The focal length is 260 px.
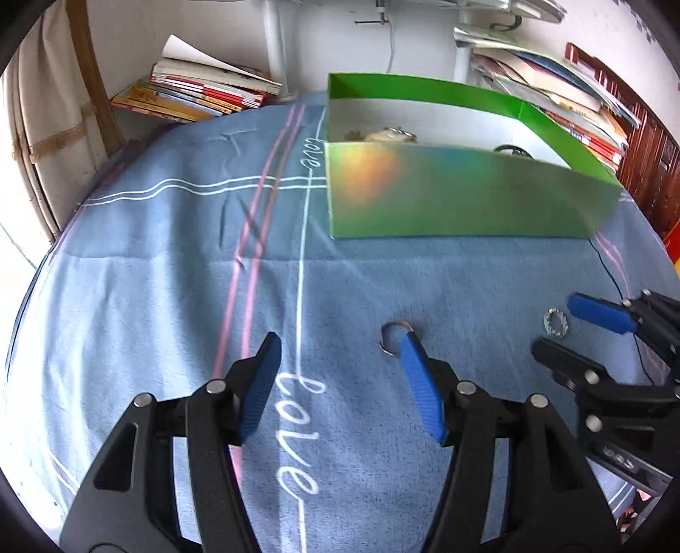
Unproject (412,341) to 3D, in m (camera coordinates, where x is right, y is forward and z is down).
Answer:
(0.033, 0.111, 0.032)

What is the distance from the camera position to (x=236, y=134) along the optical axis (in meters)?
0.303

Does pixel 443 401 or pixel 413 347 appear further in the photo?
pixel 413 347

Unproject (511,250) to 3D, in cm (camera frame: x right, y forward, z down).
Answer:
(13.3, 17.1, -1.5)

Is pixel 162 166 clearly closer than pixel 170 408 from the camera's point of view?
No

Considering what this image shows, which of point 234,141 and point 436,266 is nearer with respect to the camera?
point 436,266

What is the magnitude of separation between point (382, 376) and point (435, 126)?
0.968ft

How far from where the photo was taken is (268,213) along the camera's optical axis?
200 mm

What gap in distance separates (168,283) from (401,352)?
0.161 m

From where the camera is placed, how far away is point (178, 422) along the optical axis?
62 millimetres

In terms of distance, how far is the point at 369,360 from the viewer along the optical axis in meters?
0.131

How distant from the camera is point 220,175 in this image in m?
0.242

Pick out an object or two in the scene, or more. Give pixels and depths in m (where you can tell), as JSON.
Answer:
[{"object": "white post", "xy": [276, 47]}, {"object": "plain silver ring", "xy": [393, 336]}, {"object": "shiny green box", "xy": [446, 196], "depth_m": 0.147}]

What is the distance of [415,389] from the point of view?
0.094m

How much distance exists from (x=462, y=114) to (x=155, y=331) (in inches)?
15.44

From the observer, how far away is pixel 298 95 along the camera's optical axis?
42.6 centimetres

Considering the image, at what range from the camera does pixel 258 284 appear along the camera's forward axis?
0.526 ft
